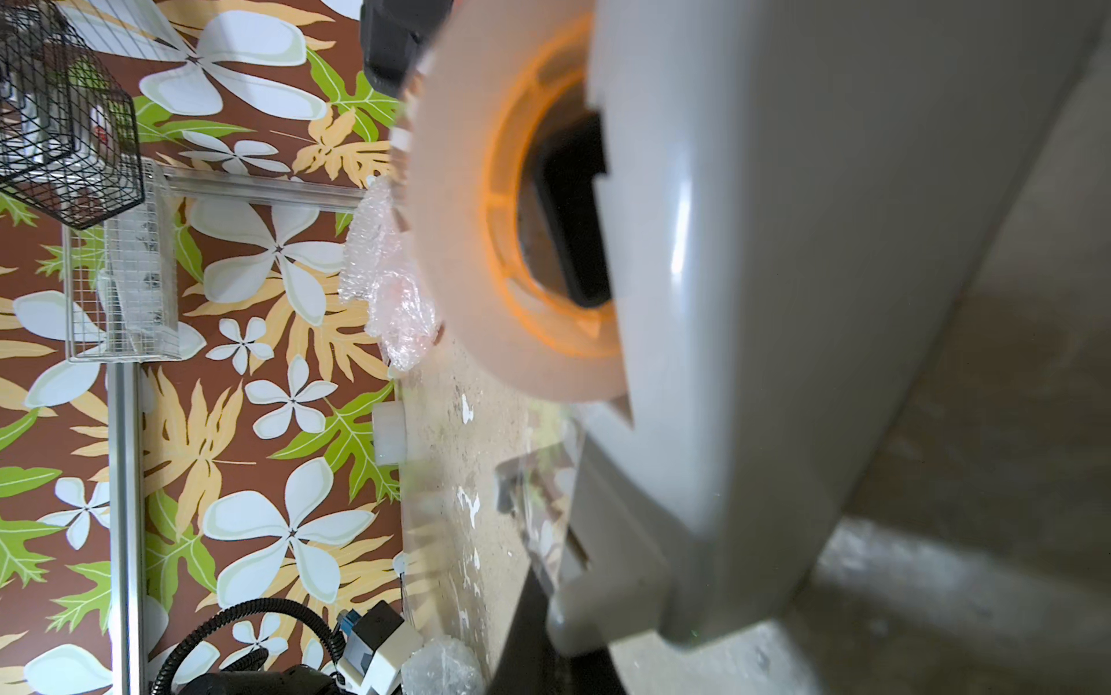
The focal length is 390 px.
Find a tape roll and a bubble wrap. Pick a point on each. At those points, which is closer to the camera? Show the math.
Tape roll: pixel (565, 355), depth ≈ 5.1 cm
Bubble wrap: pixel (441, 669), depth ≈ 26.0 cm
Depths: 5.1 < 26.0
Closer: tape roll
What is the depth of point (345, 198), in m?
0.790
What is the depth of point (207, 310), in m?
0.696
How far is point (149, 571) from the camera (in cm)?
64.4
